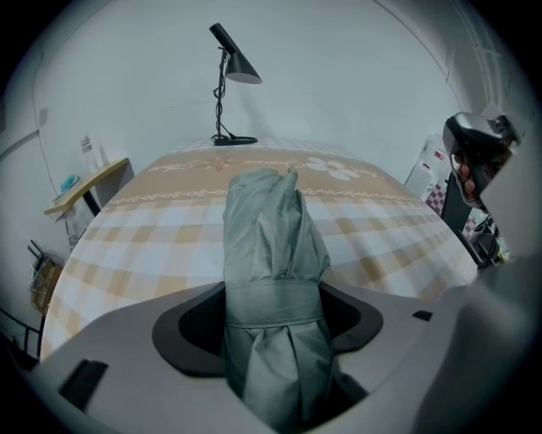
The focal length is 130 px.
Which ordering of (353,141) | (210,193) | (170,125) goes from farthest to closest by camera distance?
(353,141) > (170,125) > (210,193)

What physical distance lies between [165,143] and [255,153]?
2.485 feet

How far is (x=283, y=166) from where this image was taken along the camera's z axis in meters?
0.33

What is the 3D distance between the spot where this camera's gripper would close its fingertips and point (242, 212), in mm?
67

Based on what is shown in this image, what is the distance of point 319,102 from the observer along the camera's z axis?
0.62 metres

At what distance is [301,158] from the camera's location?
1.315ft

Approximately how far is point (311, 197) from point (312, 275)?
16.4 cm

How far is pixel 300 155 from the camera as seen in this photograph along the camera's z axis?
0.43m

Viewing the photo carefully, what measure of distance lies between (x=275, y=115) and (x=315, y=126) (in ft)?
0.91

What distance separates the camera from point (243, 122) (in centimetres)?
66.6

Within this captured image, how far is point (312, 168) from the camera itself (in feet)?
1.13

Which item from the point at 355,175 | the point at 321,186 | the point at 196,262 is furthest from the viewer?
the point at 355,175

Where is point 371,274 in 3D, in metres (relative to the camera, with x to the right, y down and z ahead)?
(0.118, 0.067, 0.120)

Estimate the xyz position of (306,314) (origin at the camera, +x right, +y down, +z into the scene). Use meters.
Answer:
(0.026, 0.070, 0.078)

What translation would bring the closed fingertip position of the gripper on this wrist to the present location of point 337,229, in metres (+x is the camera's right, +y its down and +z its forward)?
(0.088, -0.037, 0.062)

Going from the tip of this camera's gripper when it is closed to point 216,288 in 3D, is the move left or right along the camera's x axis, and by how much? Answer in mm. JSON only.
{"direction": "left", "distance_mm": 51}

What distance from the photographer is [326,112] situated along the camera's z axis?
0.67 meters

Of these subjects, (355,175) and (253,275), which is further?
(355,175)

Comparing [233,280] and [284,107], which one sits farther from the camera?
[284,107]

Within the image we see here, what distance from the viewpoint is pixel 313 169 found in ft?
1.12

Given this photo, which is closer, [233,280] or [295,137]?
[233,280]

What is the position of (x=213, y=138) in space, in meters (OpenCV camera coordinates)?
(-0.247, -0.343, 0.476)

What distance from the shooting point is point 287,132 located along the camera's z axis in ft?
2.42

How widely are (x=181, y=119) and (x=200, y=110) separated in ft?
0.45

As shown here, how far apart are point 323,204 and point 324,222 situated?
0.158 ft

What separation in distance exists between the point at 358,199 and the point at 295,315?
0.26 metres

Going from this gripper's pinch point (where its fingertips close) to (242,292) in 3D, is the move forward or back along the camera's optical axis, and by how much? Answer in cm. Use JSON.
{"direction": "back", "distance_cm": 2.6}
